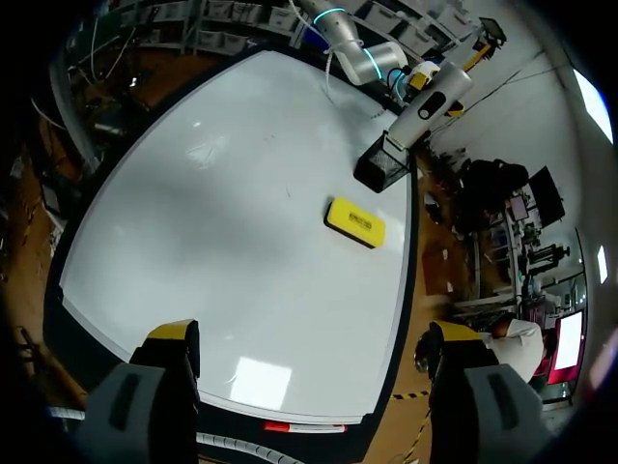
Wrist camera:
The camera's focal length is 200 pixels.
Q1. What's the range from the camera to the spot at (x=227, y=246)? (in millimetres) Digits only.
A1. 264

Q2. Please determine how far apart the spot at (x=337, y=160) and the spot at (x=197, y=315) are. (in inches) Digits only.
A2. 14.6

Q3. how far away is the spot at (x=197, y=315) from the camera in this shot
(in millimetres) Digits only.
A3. 219

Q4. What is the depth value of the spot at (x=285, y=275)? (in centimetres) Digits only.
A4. 28.4

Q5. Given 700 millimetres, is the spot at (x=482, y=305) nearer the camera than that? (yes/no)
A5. No

